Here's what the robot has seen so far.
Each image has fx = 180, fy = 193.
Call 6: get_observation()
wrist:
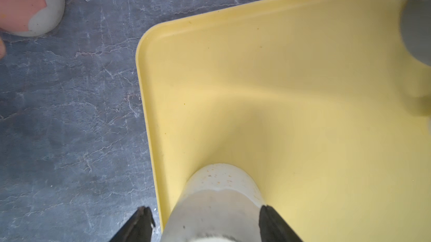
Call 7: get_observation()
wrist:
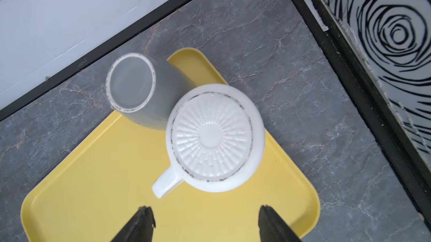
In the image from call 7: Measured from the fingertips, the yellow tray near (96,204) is 25.2 cm away.
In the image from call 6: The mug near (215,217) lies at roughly 10.7 cm from the camera.
